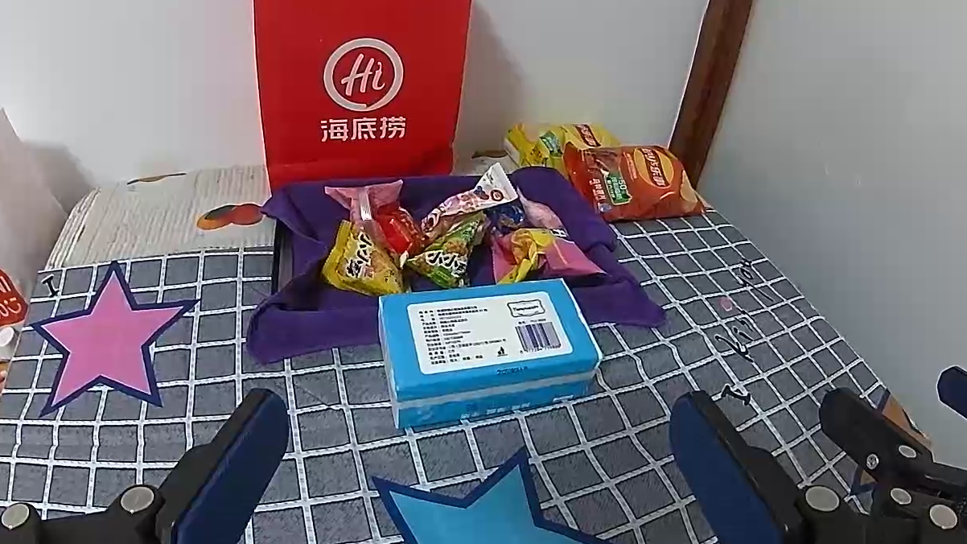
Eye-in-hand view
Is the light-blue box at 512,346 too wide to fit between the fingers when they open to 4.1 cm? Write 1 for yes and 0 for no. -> 1
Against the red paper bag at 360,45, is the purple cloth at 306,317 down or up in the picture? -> Down
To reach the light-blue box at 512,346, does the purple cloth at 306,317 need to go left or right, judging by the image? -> Right
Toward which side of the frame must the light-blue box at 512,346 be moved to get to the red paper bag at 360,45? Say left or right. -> Left
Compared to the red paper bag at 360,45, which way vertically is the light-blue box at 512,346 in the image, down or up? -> Down
